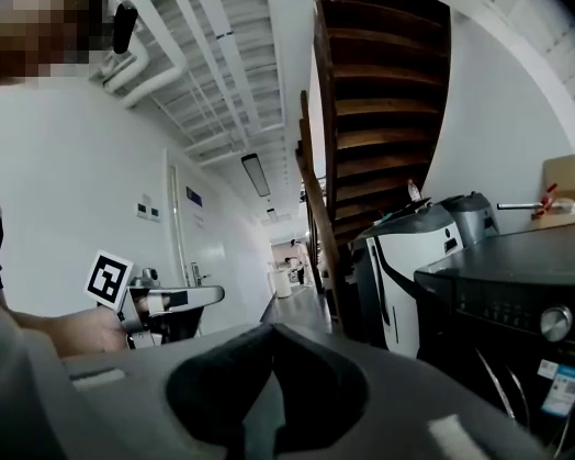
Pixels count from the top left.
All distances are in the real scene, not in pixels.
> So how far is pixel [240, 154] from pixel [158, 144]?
Roughly 4.1 ft.
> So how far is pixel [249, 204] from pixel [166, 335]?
Roughly 12.0 ft.
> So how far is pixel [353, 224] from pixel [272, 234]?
Roughly 6.9 ft.
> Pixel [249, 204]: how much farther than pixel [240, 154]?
Roughly 4.9 ft farther from the camera.
